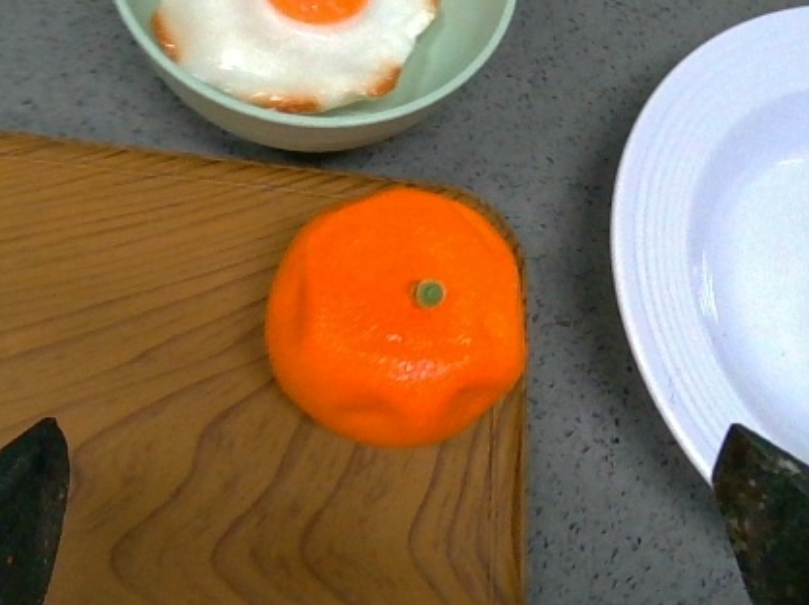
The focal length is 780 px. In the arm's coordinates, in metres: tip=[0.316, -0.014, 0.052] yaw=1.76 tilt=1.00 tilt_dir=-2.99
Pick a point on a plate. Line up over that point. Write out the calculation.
Plate: pixel (771, 213)
Where the gripper would land: (309, 590)
Offset right in the picture ≈ 0.168 m
Offset up in the picture ≈ 0.135 m
Picture right, in the arm's axes = (cos(yaw), sin(yaw)) = (cos(1.76), sin(1.76)) = (-0.188, 0.982)
Picture up, in the arm's axes = (-sin(yaw), cos(yaw)) = (-0.982, -0.188)
Move = offset right · picture right + offset up · picture up = 0.168 · (-0.188, 0.982) + 0.135 · (-0.982, -0.188) = (-0.164, 0.140) m
New position = tip + move = (0.316, -0.014) + (-0.164, 0.140) = (0.152, 0.126) m
Distance to move = √((-0.164)² + 0.140²) = 0.216 m
Lined up before moving (within 0.02 m)? 0.216 ≥ 0.02, so no
